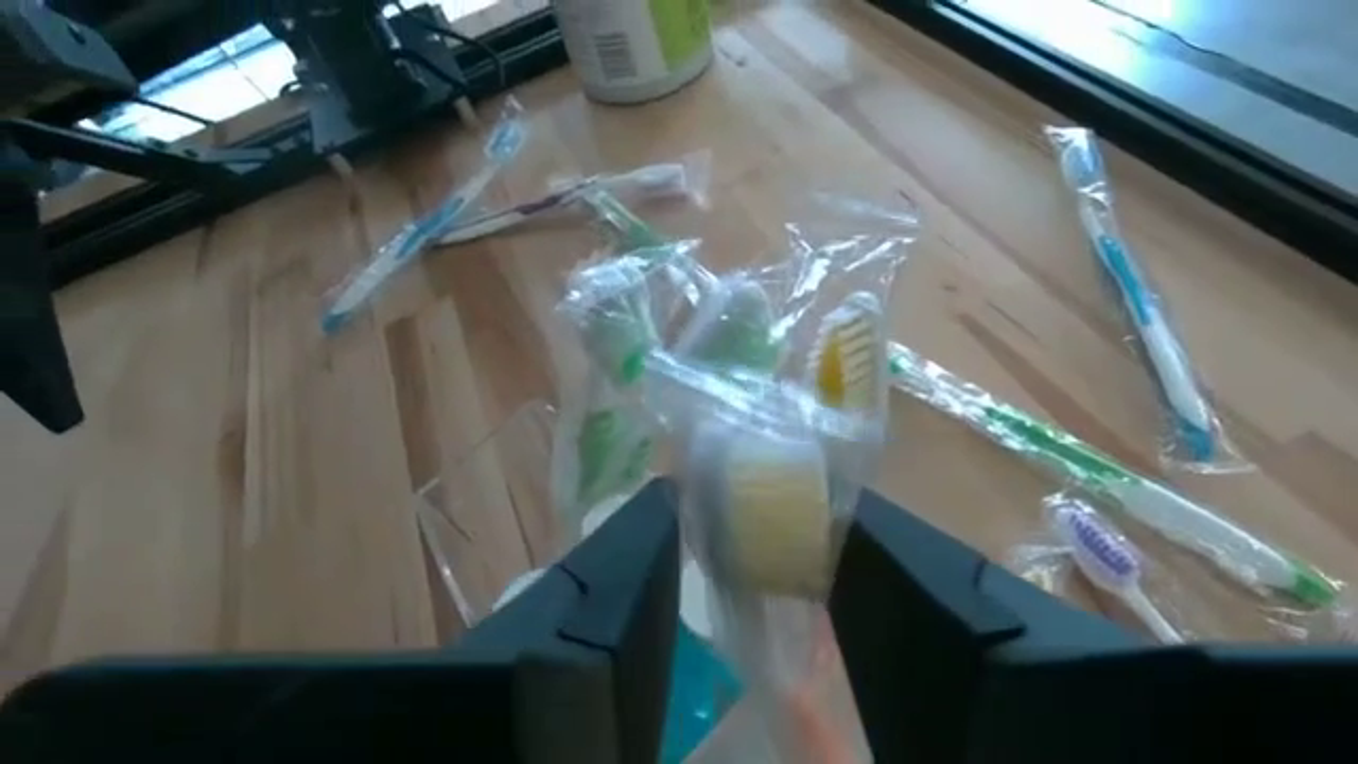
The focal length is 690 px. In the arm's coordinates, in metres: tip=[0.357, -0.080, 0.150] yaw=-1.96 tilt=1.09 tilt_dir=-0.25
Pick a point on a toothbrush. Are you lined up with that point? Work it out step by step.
Toothbrush: at (1106, 554)
Spot straight below the gripper: (846, 740)
Error right in the image ≈ 0.097 m
Error up in the image ≈ 0.052 m
Image right, in the arm's axes = (cos(yaw), sin(yaw)) = (cos(-1.96), sin(-1.96)) = (-0.379, -0.925)
Image up, in the arm's axes = (-sin(yaw), cos(yaw)) = (0.925, -0.379)
Move = error right · image right + error up · image up = 0.097 · (-0.379, -0.925) + 0.052 · (0.925, -0.379) = (0.011, -0.109) m
Target = tip + move = (0.357, -0.080) + (0.011, -0.109) = (0.368, -0.189) m
Distance to move = √(0.011² + (-0.109)²) = 0.110 m
Lined up (within 0.02 m)? 0.110 ≥ 0.02, so no
